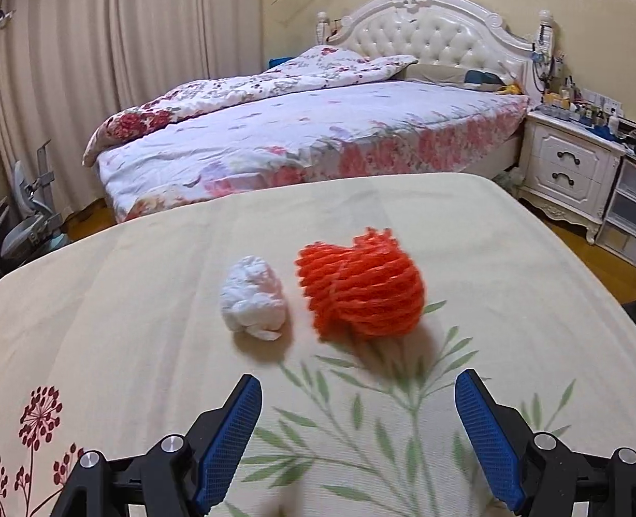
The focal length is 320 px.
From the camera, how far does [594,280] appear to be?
17.8cm

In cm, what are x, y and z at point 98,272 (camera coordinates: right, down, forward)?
(-22.4, 0.6, 26.5)

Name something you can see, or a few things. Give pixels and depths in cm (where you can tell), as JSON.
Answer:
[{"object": "orange foam net", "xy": [361, 289]}, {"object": "crumpled white tissue", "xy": [254, 297], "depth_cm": 16.2}, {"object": "floral quilt", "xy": [312, 126], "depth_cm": 64.7}]

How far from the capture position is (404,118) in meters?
0.72

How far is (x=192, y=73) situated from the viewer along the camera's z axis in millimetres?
2258

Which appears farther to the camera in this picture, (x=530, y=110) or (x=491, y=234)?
(x=530, y=110)

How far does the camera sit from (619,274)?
99.9 centimetres

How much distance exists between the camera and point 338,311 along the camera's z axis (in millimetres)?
157

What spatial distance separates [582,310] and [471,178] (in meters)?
0.21

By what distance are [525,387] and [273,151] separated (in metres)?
0.50

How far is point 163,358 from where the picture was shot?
6.85 inches

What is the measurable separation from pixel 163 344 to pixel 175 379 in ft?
0.11

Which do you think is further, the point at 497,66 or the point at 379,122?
the point at 497,66

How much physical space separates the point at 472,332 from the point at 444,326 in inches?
0.66

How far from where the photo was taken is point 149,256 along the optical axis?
0.27 metres

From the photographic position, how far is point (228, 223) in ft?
0.96

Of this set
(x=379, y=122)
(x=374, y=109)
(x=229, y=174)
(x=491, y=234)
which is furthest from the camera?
(x=374, y=109)

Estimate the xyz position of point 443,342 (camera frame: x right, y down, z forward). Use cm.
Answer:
(6.8, 4.6, 16.1)
